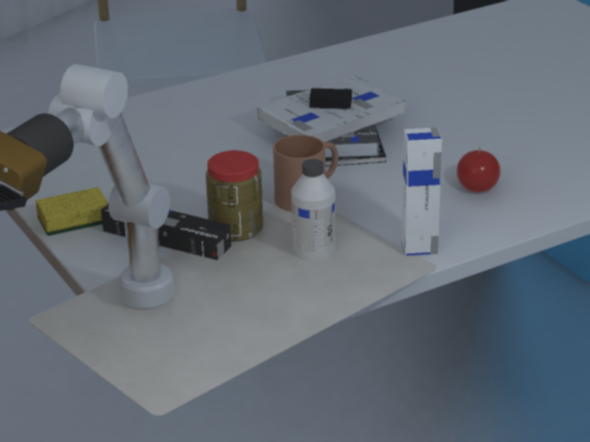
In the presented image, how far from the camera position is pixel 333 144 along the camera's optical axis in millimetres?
2240

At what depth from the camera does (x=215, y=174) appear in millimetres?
2091

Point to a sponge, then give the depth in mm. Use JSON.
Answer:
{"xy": [71, 211], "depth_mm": 2167}

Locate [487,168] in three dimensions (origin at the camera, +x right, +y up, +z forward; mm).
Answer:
(292, 81, 2216)

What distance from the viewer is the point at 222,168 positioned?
2096 mm

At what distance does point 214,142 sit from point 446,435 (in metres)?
1.05

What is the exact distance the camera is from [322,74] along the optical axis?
2.64 metres

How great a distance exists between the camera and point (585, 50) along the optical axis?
2712 mm

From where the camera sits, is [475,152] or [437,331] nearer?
[475,152]

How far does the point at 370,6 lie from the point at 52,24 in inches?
44.89

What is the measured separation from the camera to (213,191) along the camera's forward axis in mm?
2104

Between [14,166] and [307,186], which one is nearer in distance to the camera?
[14,166]

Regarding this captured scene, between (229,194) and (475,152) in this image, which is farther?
(475,152)

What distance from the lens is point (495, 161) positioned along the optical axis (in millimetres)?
2229

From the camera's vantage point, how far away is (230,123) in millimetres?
2476

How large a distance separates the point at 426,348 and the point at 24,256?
1.11 meters

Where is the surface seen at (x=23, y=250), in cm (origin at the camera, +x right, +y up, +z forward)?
(-71.7, -7.7, 385.2)

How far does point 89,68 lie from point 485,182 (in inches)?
28.03
